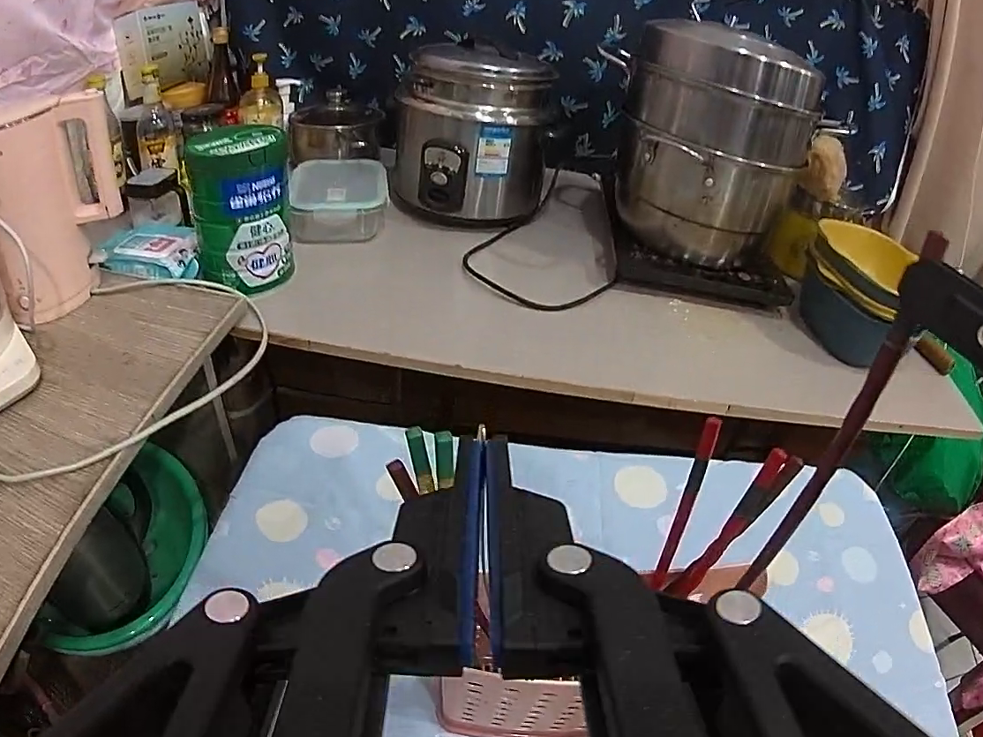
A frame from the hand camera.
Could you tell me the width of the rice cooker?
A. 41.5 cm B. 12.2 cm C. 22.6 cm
C
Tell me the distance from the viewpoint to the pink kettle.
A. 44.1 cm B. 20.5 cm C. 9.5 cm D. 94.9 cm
A
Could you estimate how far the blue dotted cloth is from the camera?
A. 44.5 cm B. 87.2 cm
A
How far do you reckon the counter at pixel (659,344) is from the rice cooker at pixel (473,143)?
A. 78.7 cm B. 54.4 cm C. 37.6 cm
C
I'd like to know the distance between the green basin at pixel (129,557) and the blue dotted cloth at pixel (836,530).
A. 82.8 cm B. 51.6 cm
A
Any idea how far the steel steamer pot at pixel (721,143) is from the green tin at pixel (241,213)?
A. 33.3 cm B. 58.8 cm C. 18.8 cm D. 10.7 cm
B
